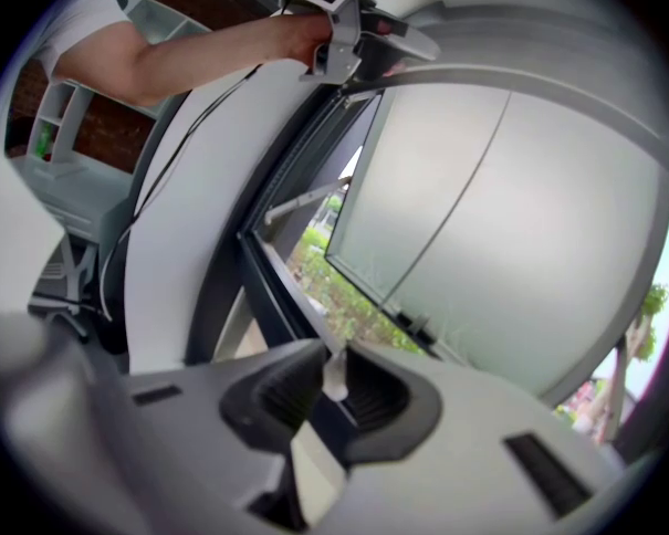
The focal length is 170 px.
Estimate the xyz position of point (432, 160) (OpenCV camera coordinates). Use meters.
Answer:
(0.259, -0.277, 0.351)

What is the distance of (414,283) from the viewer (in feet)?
1.39

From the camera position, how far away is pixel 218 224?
407 millimetres

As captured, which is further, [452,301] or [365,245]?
[365,245]

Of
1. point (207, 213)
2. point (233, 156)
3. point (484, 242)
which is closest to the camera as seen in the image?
point (484, 242)

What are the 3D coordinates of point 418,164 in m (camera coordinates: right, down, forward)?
(0.231, -0.280, 0.379)

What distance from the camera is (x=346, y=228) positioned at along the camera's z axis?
59.6cm

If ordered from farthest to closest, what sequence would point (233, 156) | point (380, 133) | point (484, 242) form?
point (380, 133) → point (233, 156) → point (484, 242)

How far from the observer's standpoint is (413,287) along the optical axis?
1.398 feet

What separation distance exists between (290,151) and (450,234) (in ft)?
1.45

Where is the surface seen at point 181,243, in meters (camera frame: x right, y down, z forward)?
(-0.423, -0.062, 0.362)

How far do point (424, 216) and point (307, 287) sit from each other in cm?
198.3

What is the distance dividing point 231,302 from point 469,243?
732 millimetres

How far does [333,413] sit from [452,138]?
1.945 ft

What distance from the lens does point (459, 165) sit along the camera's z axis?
30.6 centimetres

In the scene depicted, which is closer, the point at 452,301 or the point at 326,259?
the point at 452,301

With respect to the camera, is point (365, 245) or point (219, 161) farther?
point (365, 245)

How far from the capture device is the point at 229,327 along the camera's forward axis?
586 mm

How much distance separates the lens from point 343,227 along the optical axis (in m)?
0.59

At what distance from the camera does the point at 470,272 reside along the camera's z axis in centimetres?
31.9

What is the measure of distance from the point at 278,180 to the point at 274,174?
19mm

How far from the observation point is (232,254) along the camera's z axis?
44.6cm

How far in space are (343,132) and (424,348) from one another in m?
0.66
